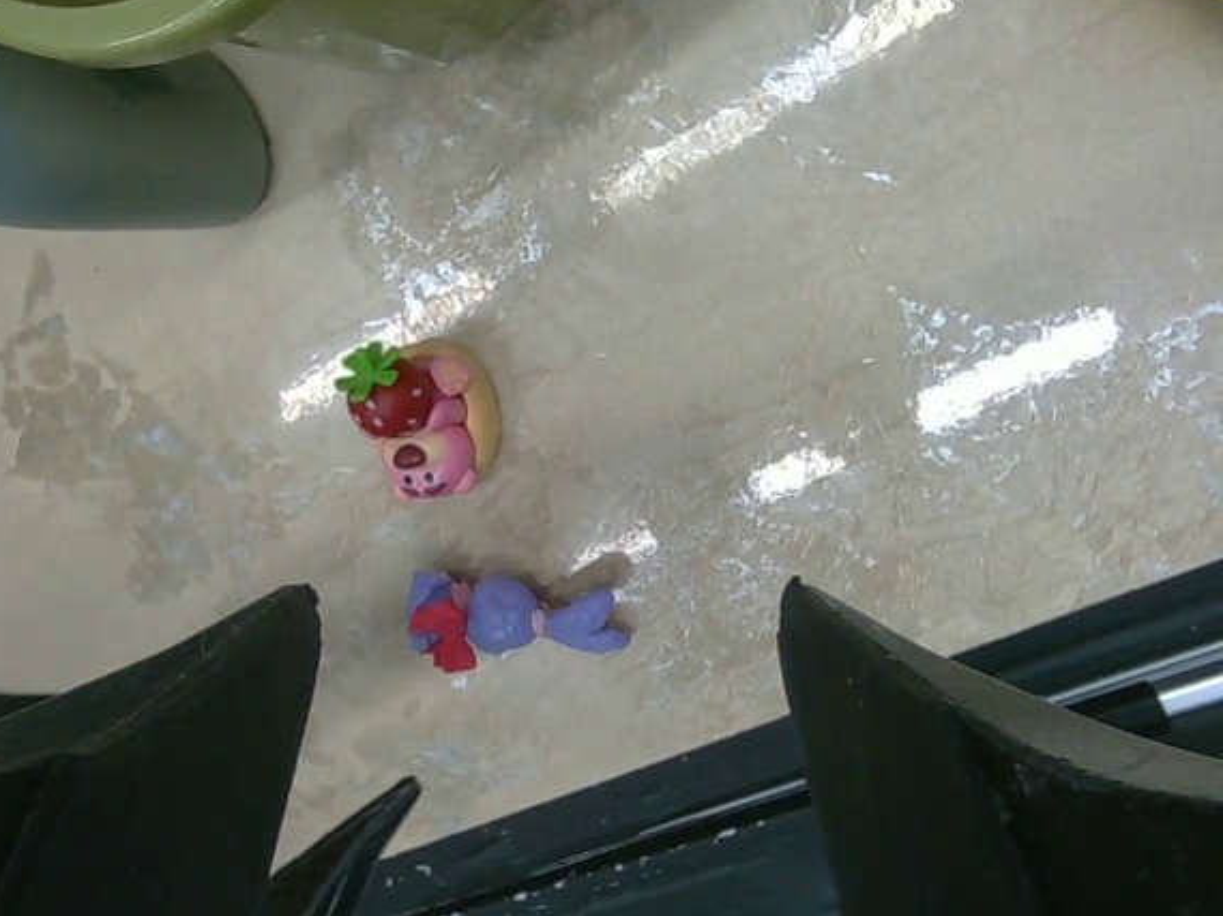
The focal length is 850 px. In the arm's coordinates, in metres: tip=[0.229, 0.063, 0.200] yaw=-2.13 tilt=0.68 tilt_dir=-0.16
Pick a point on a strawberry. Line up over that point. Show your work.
Strawberry: at (391, 391)
Where the gripper would land: (699, 427)
Offset right in the image ~ -0.101 m
Offset up in the image ~ 0.018 m
Image right, in the arm's axes = (cos(yaw), sin(yaw)) = (cos(-2.13), sin(-2.13)) = (-0.531, -0.848)
Image up, in the arm's axes = (-sin(yaw), cos(yaw)) = (0.848, -0.531)
Move = offset right * image right + offset up * image up = -0.101 * (-0.531, -0.848) + 0.018 * (0.848, -0.531) = (0.069, 0.076) m
Target = tip + move = (0.229, 0.063) + (0.069, 0.076) = (0.298, 0.139) m
Distance to move = sqrt(0.069**2 + 0.076**2) = 0.103 m
Lined up already (within 0.02 m)? 0.103 >= 0.02, so no
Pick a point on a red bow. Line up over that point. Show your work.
Red bow: at (438, 618)
Where the gripper would land: (699, 427)
Offset right in the image ~ -0.097 m
Offset up in the image ~ -0.076 m
Image right, in the arm's axes = (cos(yaw), sin(yaw)) = (cos(-2.13), sin(-2.13)) = (-0.531, -0.848)
Image up, in the arm's axes = (-sin(yaw), cos(yaw)) = (0.848, -0.531)
Move = offset right * image right + offset up * image up = -0.097 * (-0.531, -0.848) + (-0.076) * (0.848, -0.531) = (-0.013, 0.123) m
Target = tip + move = (0.229, 0.063) + (-0.013, 0.123) = (0.216, 0.186) m
Distance to move = sqrt((-0.013)**2 + 0.123**2) = 0.124 m
Lined up already (within 0.02 m)? 0.124 >= 0.02, so no
